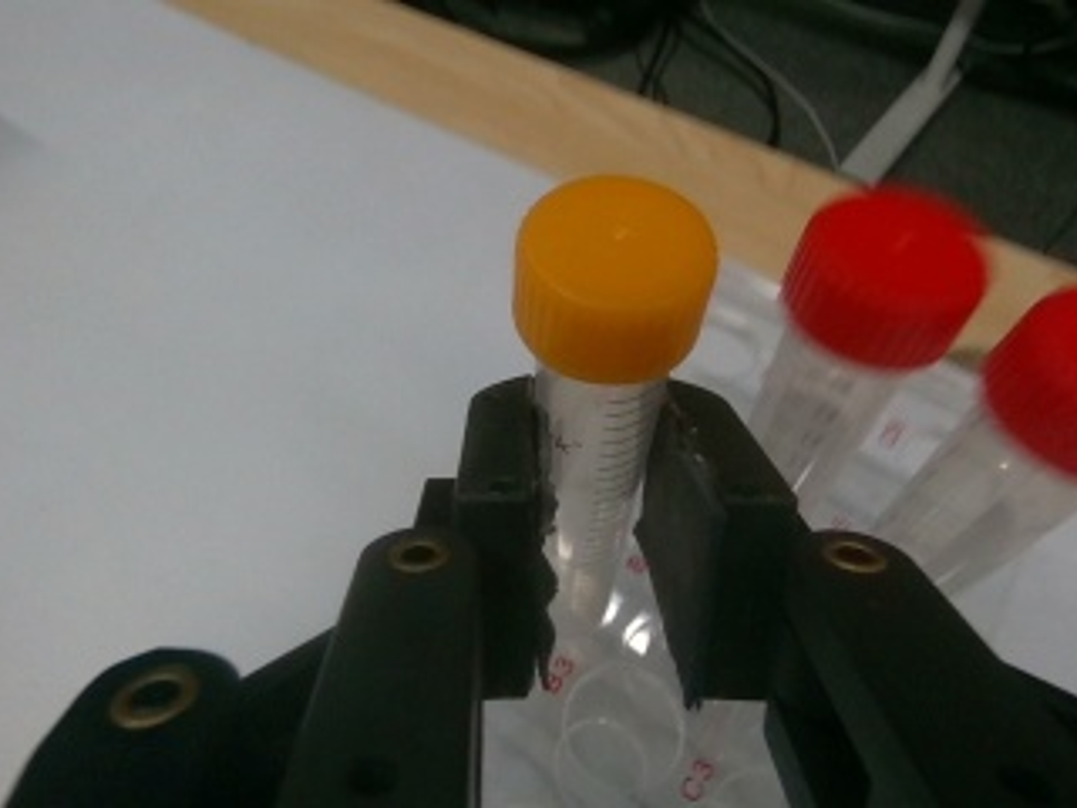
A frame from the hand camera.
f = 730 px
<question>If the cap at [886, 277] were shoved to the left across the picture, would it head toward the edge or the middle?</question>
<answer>the middle</answer>
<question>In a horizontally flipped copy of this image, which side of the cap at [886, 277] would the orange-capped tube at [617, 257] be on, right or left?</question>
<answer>right</answer>
